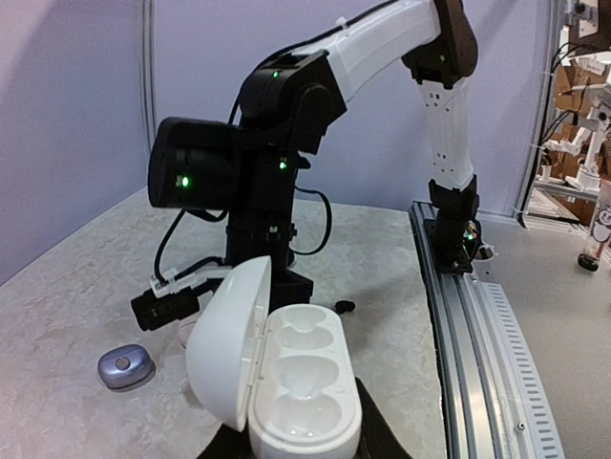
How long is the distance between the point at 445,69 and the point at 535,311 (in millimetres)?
389

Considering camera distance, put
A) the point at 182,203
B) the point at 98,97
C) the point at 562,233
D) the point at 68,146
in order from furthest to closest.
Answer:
the point at 562,233 > the point at 98,97 > the point at 68,146 > the point at 182,203

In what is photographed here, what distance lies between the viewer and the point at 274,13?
0.657 metres

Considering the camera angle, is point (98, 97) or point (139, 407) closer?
point (139, 407)

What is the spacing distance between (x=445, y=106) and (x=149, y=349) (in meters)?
0.491

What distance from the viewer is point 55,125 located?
51.3 centimetres

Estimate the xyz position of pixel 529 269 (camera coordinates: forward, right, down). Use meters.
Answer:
(0.523, 0.440, 0.086)

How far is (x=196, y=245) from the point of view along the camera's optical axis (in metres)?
0.568

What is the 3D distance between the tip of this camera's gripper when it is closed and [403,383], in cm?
27.9

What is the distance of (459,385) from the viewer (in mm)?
312

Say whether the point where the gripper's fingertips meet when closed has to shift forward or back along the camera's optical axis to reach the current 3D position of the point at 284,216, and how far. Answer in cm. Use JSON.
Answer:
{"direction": "forward", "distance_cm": 17.9}

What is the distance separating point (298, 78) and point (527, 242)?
660 mm

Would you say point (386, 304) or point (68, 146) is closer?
point (386, 304)

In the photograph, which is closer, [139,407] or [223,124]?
[223,124]

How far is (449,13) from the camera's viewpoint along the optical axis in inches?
11.18

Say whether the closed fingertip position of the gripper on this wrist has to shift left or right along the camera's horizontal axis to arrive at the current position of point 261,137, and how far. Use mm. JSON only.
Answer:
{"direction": "left", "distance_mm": 32}

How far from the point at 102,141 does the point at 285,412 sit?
32.03 inches

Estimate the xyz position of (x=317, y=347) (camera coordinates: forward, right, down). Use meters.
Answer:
(0.085, 0.004, 0.034)

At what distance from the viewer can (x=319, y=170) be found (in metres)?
0.800

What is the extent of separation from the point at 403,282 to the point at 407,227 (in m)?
0.207

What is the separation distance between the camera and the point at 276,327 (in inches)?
3.65

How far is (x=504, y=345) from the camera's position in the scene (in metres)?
0.356

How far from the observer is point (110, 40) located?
23.84 inches

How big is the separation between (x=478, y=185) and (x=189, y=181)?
73.3 centimetres

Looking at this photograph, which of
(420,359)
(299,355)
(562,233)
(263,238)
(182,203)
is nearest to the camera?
(299,355)

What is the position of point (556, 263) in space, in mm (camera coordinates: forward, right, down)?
(539, 534, 81)

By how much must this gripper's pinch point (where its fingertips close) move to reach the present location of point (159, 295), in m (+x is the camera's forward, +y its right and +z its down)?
(0.138, -0.111, 0.001)
